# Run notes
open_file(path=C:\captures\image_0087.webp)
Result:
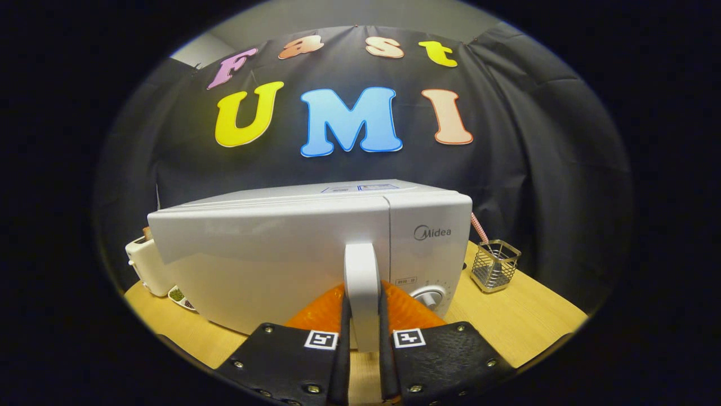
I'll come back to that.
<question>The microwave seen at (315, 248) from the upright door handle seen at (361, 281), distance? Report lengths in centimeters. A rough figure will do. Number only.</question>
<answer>4</answer>
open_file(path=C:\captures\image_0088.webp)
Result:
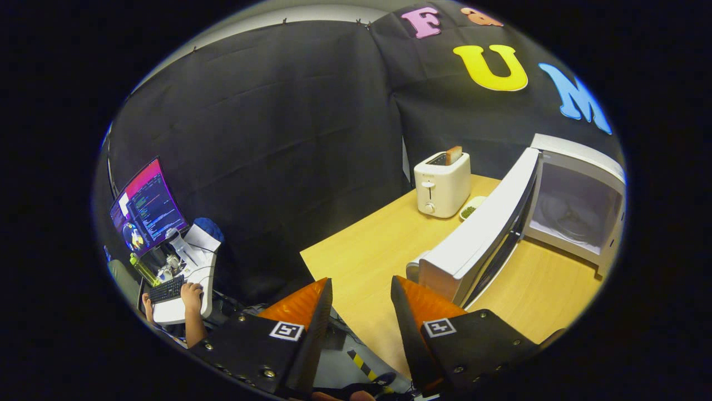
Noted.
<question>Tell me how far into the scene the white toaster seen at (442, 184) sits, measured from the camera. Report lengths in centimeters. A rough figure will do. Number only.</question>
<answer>43</answer>
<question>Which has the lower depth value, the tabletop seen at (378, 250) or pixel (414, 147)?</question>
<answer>tabletop seen at (378, 250)</answer>
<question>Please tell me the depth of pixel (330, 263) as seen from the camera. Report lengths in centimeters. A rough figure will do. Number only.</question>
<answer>41</answer>
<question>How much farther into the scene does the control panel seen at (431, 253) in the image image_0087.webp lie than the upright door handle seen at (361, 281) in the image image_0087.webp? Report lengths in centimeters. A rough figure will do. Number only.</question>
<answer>3</answer>
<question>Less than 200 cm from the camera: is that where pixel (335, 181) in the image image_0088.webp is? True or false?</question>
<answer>True.</answer>
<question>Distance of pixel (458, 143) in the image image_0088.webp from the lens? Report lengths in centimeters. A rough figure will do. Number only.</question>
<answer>70</answer>
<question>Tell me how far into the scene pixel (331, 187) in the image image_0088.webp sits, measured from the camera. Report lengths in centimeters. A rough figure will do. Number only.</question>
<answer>86</answer>
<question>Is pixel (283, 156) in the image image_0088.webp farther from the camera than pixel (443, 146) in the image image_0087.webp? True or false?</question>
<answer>True.</answer>
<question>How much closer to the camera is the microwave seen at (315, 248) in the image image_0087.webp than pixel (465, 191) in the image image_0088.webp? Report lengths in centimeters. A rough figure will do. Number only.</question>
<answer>37</answer>
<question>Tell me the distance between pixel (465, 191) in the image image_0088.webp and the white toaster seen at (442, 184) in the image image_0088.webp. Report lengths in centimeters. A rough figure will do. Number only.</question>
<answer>13</answer>
